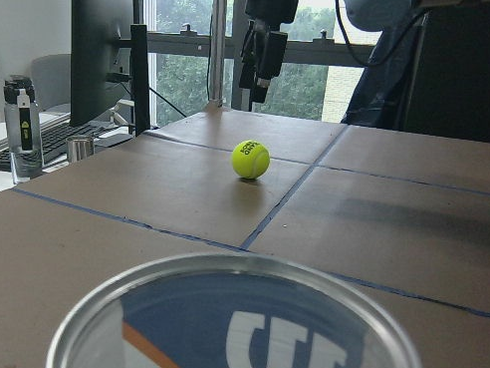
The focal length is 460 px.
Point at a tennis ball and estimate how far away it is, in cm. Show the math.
Position in the image: (250, 157)
Endpoints: (234, 169), (266, 148)
Apparent span = √((266 - 234)² + (169 - 148)²) = 38 px
Actual span ≈ 6.6 cm
Depth = focal length · actual span / apparent span = 460 · 6.6 / 38 = 79.9 cm
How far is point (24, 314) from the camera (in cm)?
44.7
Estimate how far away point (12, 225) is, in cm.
62.4
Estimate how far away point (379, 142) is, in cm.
108.2
